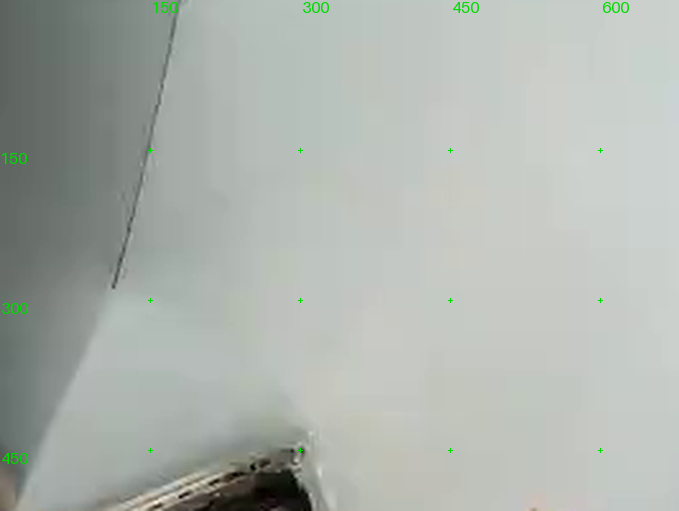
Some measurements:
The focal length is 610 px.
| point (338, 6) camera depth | 854 mm |
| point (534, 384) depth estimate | 1047 mm |
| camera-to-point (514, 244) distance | 980 mm |
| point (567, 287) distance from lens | 1017 mm |
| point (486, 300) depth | 992 mm |
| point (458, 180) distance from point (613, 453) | 604 mm |
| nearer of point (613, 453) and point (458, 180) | point (458, 180) |
